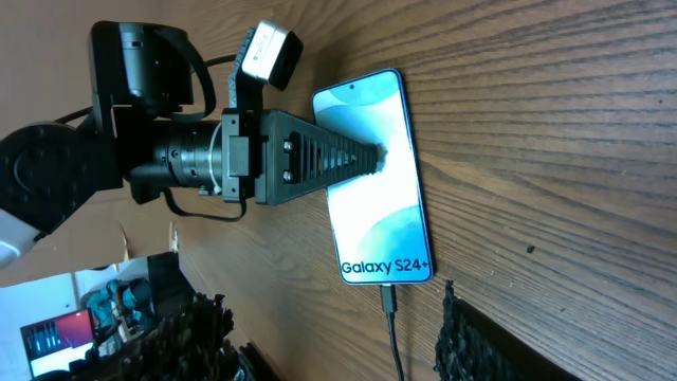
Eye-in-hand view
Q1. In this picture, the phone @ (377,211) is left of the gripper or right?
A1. right

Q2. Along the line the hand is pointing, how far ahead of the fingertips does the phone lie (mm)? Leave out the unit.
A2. 166

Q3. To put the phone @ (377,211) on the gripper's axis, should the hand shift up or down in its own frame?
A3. down

